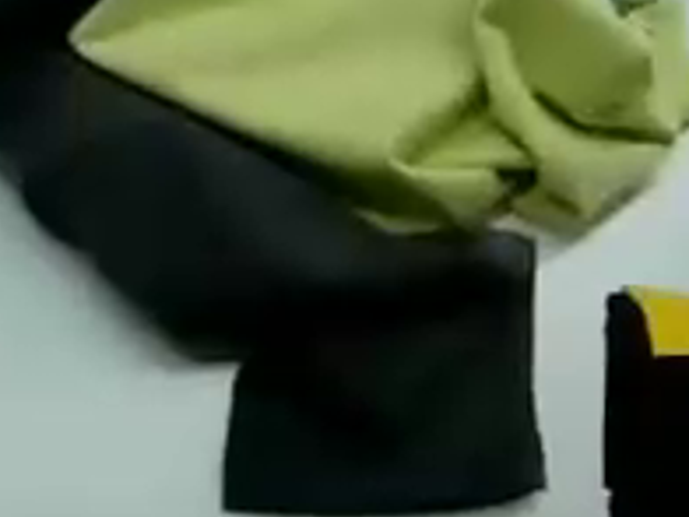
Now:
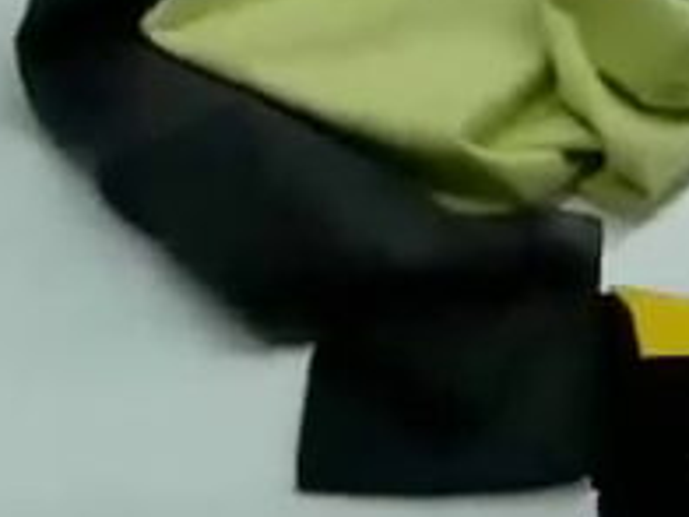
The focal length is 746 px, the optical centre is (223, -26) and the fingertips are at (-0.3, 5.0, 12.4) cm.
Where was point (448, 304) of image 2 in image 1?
[374, 323]
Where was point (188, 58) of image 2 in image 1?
[114, 70]
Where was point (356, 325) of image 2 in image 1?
[282, 343]
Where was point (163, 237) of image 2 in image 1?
[88, 251]
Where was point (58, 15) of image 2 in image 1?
out of view
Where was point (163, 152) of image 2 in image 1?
[90, 166]
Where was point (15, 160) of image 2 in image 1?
out of view
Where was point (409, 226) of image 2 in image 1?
[335, 244]
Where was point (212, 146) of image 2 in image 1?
[140, 161]
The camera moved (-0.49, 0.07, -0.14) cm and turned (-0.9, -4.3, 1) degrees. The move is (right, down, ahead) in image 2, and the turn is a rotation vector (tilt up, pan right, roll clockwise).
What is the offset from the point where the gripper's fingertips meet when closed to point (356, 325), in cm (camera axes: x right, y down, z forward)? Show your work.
Match in image 1: (282, 343)
Lens distortion: too large to triangulate
Depth ≈ 19.1 cm
Right of the camera ≈ 3.7 cm
Down from the camera ≈ 9.9 cm
From the fingertips = (right, down, depth) - fingertips = (3.7, 9.9, 19.1) - (-0.3, 5.0, 12.4) = (4.0, 4.9, 6.7) cm
Between the fingers? no
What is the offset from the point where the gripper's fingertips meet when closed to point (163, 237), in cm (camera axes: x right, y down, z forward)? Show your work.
Match in image 1: (88, 251)
Lens distortion: too large to triangulate
Depth ≈ 20.9 cm
Right of the camera ≈ -1.8 cm
Down from the camera ≈ 7.7 cm
From the fingertips = (right, down, depth) - fingertips = (-1.8, 7.7, 20.9) - (-0.3, 5.0, 12.4) = (-1.5, 2.7, 8.5) cm
Between the fingers? no
